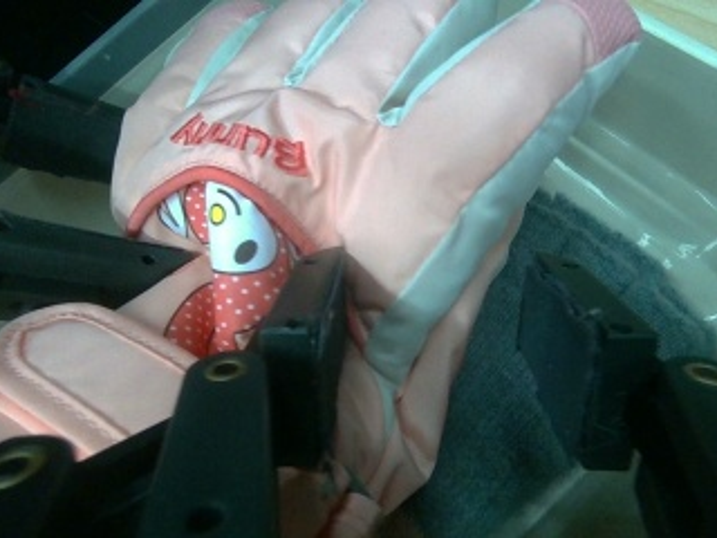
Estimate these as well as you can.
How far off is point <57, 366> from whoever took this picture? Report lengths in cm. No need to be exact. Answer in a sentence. It's roughly 8 cm from the lens.
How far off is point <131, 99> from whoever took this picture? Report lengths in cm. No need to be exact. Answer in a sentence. It's roughly 17 cm from the lens.
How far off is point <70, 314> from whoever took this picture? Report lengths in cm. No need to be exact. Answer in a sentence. It's roughly 9 cm from the lens.
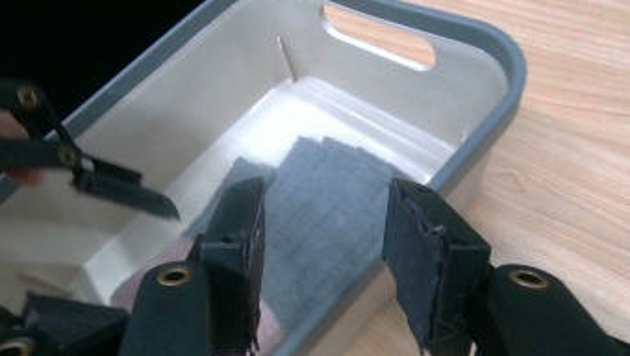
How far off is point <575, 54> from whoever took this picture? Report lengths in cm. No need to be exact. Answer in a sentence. It's roughly 28 cm from the lens.
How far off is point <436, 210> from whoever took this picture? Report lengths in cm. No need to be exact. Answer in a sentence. It's roughly 9 cm from the lens.
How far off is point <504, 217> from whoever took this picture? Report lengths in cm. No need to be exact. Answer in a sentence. It's roughly 23 cm from the lens.
